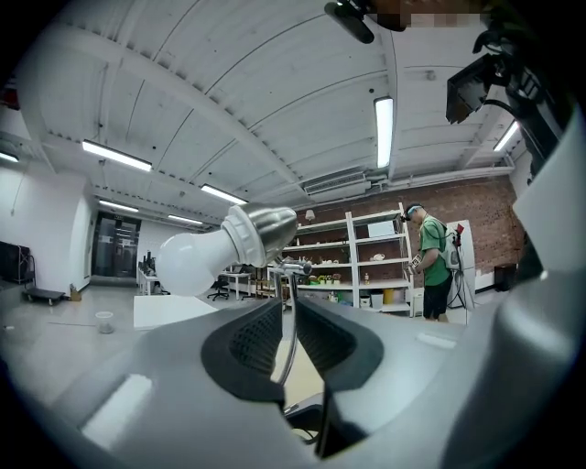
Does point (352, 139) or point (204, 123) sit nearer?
point (204, 123)

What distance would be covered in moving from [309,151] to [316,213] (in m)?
1.828

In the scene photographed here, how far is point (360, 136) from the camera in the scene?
5.863 feet

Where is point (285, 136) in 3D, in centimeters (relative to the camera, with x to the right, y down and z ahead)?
(-5.8, -146.5, 188.6)

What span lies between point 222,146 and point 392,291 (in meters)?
4.037

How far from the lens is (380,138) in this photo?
1381 millimetres

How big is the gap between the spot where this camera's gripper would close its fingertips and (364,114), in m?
2.326

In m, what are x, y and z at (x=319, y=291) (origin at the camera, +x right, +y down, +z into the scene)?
(0.699, 1.401, 3.018)

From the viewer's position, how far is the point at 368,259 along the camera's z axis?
2.883 m

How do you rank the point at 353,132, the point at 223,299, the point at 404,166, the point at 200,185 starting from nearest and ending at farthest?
the point at 353,132, the point at 404,166, the point at 200,185, the point at 223,299

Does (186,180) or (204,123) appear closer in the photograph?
(204,123)

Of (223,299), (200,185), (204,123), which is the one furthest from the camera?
(223,299)

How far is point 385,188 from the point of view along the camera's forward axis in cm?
264.1

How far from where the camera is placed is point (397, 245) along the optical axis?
2.595 meters

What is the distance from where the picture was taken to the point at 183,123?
4.403 ft

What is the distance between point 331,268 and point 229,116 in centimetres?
351.7

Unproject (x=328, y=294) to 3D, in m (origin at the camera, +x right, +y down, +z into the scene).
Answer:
(0.884, 1.419, 2.887)

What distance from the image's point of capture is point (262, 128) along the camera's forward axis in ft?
5.594

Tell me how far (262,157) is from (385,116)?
1772mm

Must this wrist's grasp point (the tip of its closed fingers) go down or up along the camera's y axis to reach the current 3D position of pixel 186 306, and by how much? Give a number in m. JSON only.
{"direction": "down", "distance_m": 0.580}

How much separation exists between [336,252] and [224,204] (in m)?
3.676

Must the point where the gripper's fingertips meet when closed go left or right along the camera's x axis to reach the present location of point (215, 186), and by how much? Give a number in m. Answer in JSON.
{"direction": "left", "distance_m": 1.856}

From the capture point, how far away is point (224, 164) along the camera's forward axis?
7.894 feet

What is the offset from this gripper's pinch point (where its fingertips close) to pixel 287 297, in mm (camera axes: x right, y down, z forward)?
(-56, 1566, 3095)

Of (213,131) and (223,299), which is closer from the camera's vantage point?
(213,131)

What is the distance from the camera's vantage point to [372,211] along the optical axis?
3.007 meters

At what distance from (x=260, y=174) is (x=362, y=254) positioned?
9.610 ft
